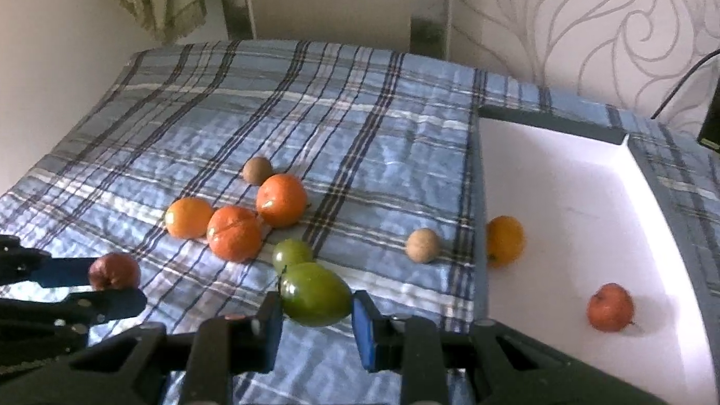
[request] Is the red fruit at [612, 305]'s pixel x-coordinate greater than half the image width?
[reply] yes
[request] If the camera were pointing due south, would the green fruit at [315, 295] be west or east of the red fruit at [612, 305]?
[reply] east
[request] With only the camera's flash as light, would the orange fruit at [280, 197] receive less flash light than the green fruit at [315, 295]?
[reply] yes
[request] Calling sorted(objects, key=lambda o: o.y) on pixel coordinates with y pointing down, which is last, the orange fruit at [280, 197] or the red fruit at [612, 305]?
[reply] the red fruit
[request] If a flash went off at the camera, which object would its light reach first, the green fruit at [315, 295] or the orange fruit at [280, 197]?
[reply] the green fruit
